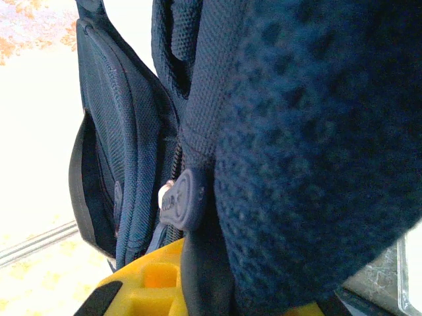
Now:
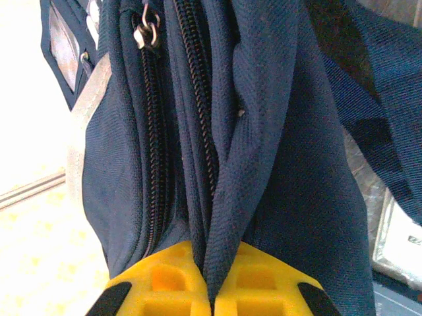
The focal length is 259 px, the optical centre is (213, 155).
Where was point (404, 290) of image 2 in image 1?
out of view
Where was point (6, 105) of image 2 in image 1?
[69, 144]
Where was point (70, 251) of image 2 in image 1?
hidden
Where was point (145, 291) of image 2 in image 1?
on the gripper
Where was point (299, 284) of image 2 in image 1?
on the gripper
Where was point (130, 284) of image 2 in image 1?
on the gripper
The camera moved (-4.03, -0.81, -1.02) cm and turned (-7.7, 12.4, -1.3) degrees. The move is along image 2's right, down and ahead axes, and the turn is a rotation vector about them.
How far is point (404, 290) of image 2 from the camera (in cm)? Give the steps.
Same point in image 1: out of view, so can't triangulate
Depth ≈ 16.7 cm
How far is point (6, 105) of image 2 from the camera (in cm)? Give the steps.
Same point in image 1: (69, 144)
Lens distortion: small
With the camera's turn undone = (69, 144) rotated by (7.7, -12.4, 1.3) degrees = (-19, 99)
Shift in x = -19 − 6 = -25 px
Pixels from centre = -19 − 213 = -232 px
Depth = (focal length × move right − pixels from centre × move ahead) ÷ shift = (259 × (-4.03) − (-232) × (-1.02)) ÷ (-25) = (-1043.77 − 236.64) ÷ (-25) = -1280.41 ÷ (-25) = 51.2 cm
